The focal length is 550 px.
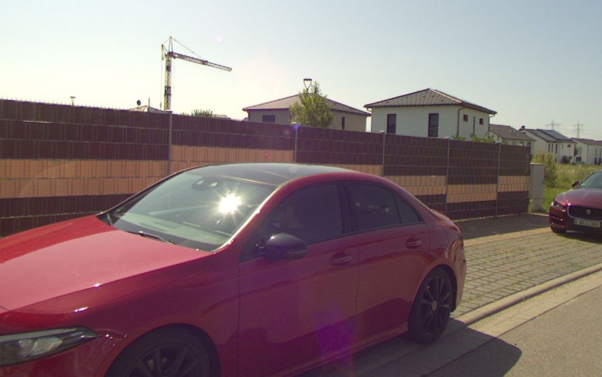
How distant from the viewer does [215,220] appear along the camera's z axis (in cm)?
493

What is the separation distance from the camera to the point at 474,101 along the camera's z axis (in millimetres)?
55921

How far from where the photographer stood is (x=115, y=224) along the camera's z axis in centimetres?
359

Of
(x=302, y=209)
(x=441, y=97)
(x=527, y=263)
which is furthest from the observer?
(x=441, y=97)

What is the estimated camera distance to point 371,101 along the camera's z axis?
5661cm

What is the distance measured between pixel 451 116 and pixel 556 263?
45848 mm

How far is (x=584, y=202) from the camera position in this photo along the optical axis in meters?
11.5

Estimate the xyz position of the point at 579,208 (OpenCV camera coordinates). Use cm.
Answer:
(566, 38, 1176)

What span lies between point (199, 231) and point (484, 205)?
10.6 metres

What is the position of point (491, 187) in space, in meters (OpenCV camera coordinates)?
(4.75, -0.04, 14.25)

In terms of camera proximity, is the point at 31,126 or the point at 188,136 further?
the point at 188,136

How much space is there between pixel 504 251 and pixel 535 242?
1442 millimetres

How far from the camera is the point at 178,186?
169 inches

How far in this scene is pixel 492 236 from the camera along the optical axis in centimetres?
1069

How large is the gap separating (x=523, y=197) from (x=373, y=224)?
12047mm

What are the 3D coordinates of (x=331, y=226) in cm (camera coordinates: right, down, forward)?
(22, 27, 417)

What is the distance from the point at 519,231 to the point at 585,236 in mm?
1242

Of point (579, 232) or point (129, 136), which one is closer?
point (129, 136)

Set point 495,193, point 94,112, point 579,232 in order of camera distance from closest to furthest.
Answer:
point 94,112 → point 579,232 → point 495,193

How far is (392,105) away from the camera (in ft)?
183

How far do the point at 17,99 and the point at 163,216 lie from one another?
242 cm

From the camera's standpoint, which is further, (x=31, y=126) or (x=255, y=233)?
(x=31, y=126)

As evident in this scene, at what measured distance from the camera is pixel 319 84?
2627cm
